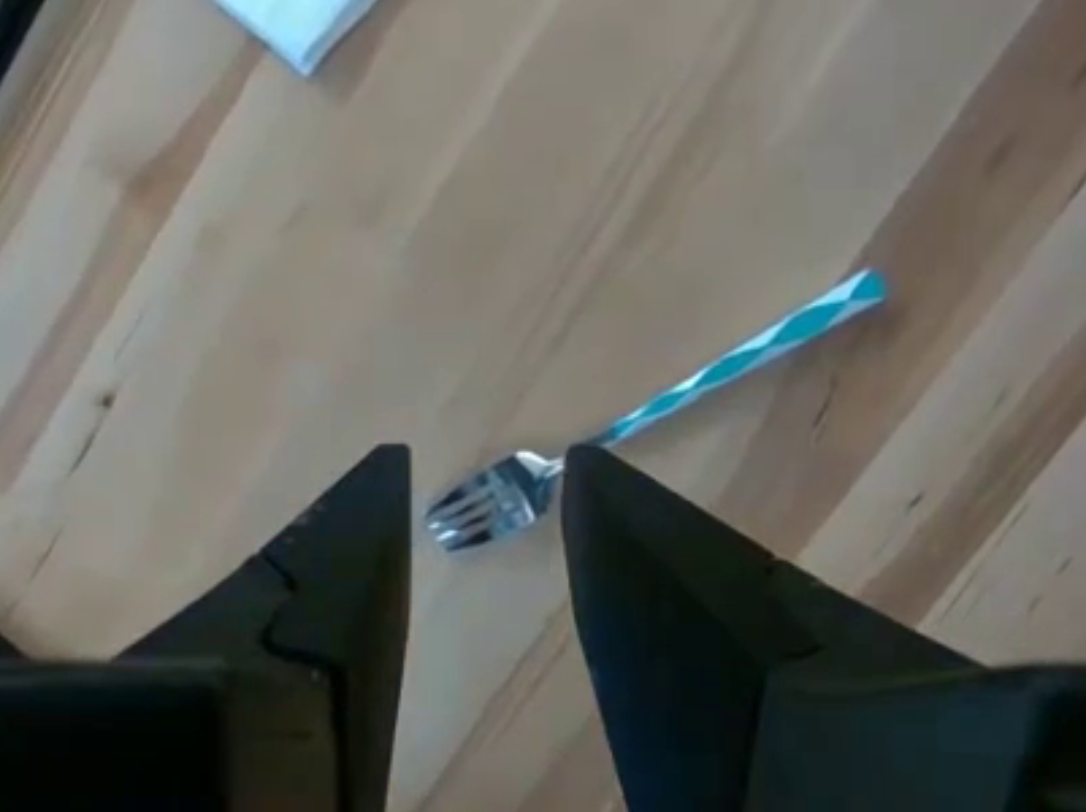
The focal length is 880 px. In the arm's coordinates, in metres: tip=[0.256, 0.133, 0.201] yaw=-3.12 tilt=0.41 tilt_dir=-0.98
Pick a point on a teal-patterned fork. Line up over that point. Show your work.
Teal-patterned fork: at (505, 496)
Spot straight below the gripper: (590, 386)
Gap right in the picture ≈ -0.030 m
Gap up in the picture ≈ -0.040 m
Picture right, in the arm's axes = (cos(yaw), sin(yaw)) = (cos(-3.12), sin(-3.12)) = (-1.000, -0.022)
Picture up, in the arm's axes = (-sin(yaw), cos(yaw)) = (0.022, -1.000)
Move = gap right * picture right + gap up * picture up = -0.030 * (-1.000, -0.022) + (-0.040) * (0.022, -1.000) = (0.029, 0.041) m
Goal = tip + move = (0.256, 0.133) + (0.029, 0.041) = (0.285, 0.174) m
Distance to move = sqrt(0.029^2 + 0.041^2) = 0.050 m
Lined up already (within 0.02 m)? 0.050 >= 0.02, so no
